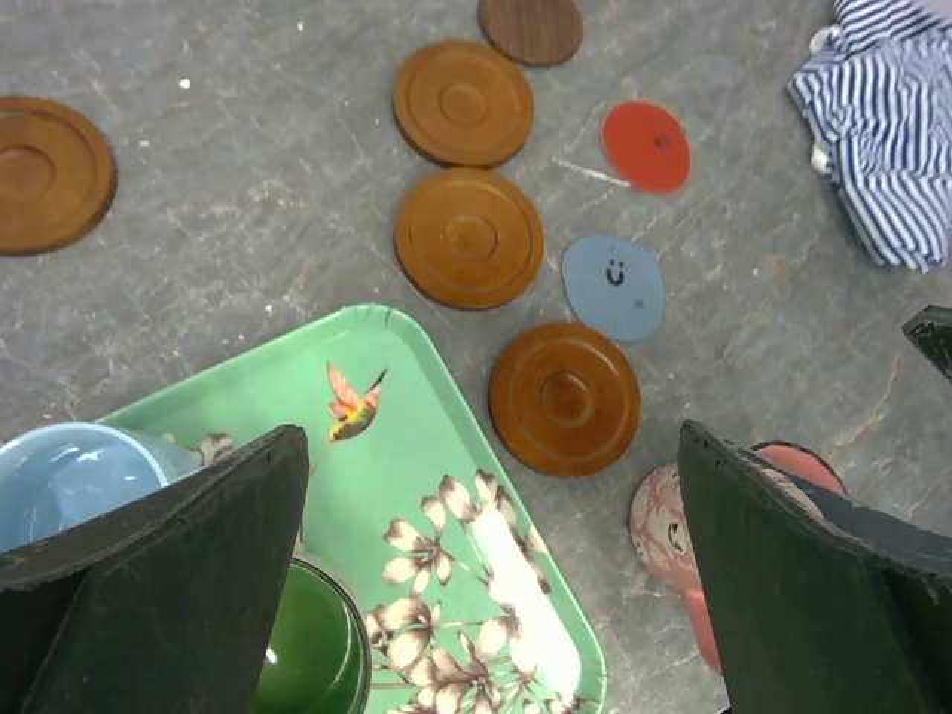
how much further forward from fingertips to the green floral tray at <420, 531>
1. 1.7in
2. 2.5in
3. 5.6in
4. 3.8in
4
what depth is the light blue cup at <69, 469> at
1. 26.0in
2. 14.2in
2
how far the green cup at <314, 676> from gripper fingers
1. 5.7in
2. 8.5in
2
How far does the blue-grey coaster at <612, 275> sit to either side of the jaws?
1. 3.6in to the right
2. 3.6in to the left
1
Horizontal alignment with the green floral tray at <420, 531> requires moving which way, left or right?
1. left
2. right
1
If I'm looking through this camera, how far away is the blue-grey coaster at <612, 275>?
1. 41.2in
2. 19.3in
3. 9.1in
2
